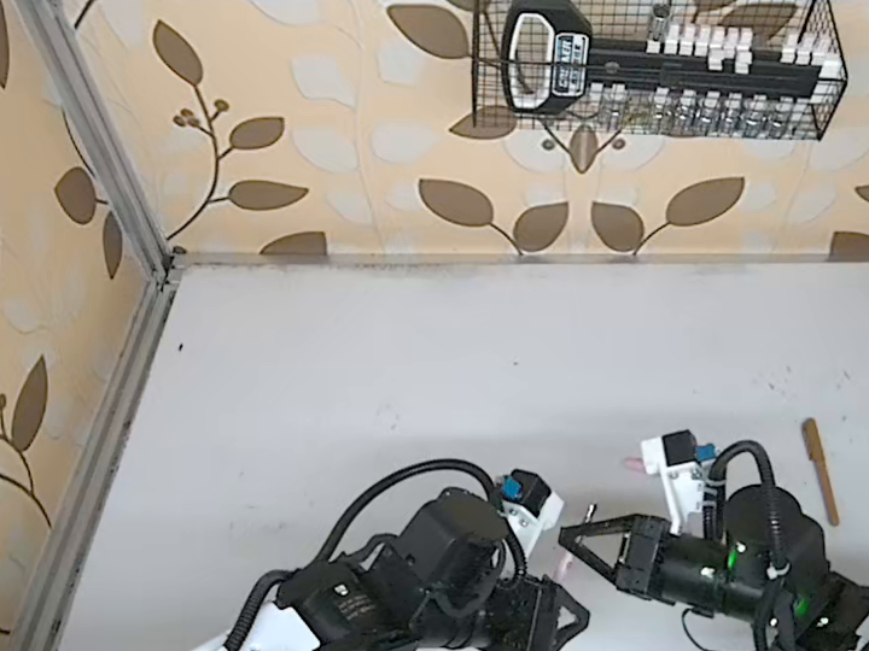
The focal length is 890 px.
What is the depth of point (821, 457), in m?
1.017
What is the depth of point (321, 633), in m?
0.557
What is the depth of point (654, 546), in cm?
71.1
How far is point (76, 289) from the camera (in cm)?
106.9
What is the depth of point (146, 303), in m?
1.245
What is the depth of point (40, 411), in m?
1.003
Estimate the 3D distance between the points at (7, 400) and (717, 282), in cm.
86.8
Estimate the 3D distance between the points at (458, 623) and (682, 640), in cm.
19.9
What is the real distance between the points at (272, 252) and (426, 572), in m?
0.779
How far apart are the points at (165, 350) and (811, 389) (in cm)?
81.4
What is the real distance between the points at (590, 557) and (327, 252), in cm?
67.6
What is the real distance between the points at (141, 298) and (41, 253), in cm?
25.8
